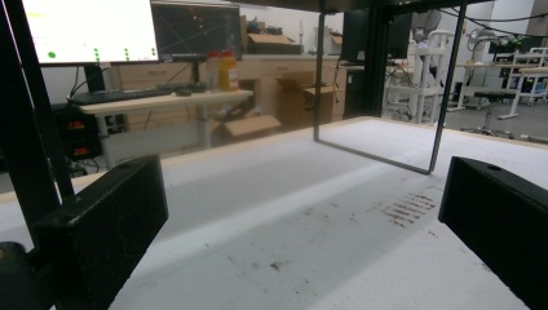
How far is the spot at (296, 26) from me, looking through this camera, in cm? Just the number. 248.9
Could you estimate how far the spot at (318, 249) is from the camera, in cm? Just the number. 21.7
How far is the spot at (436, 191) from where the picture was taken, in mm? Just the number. 306
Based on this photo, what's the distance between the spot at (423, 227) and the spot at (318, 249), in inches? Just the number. 3.9
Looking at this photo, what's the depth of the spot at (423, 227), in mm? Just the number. 242
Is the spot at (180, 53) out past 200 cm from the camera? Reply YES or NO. NO.
